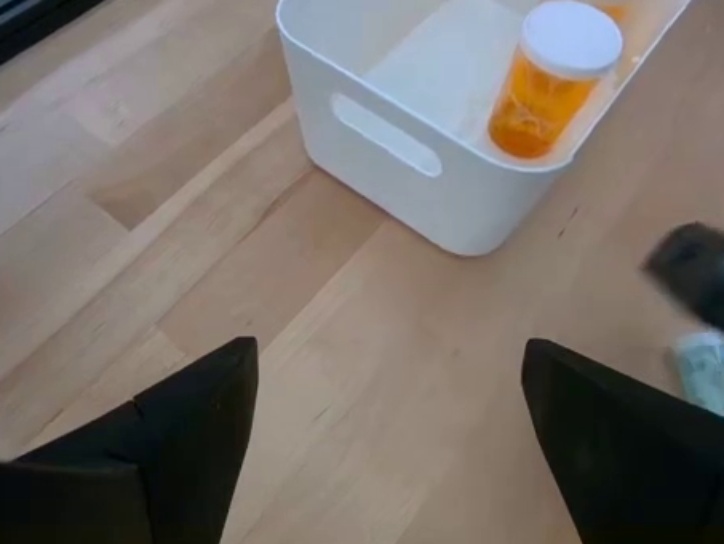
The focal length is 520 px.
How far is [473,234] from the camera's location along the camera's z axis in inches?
9.42

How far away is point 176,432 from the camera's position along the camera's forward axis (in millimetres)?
68

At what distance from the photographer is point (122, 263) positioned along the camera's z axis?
0.245 meters

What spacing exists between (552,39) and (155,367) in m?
0.228

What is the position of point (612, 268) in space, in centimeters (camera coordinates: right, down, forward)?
(12.6, -0.2, 26.5)

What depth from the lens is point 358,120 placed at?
9.00 inches

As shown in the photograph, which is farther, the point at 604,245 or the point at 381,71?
the point at 381,71

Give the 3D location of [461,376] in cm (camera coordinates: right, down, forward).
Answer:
(4.4, 4.7, 23.2)

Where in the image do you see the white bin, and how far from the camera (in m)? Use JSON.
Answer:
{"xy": [441, 140], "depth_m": 0.196}

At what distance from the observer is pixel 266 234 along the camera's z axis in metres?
0.260

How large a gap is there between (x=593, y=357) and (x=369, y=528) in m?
0.127

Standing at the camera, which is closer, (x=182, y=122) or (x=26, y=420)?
(x=26, y=420)

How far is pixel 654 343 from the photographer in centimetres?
24.7

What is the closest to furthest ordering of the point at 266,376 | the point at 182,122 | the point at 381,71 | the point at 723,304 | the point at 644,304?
the point at 723,304 → the point at 266,376 → the point at 644,304 → the point at 182,122 → the point at 381,71

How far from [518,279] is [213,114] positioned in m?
0.190

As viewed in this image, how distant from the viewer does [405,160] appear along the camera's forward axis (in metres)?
0.224

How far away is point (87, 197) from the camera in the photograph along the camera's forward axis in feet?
0.857

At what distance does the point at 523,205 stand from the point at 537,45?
0.078 meters
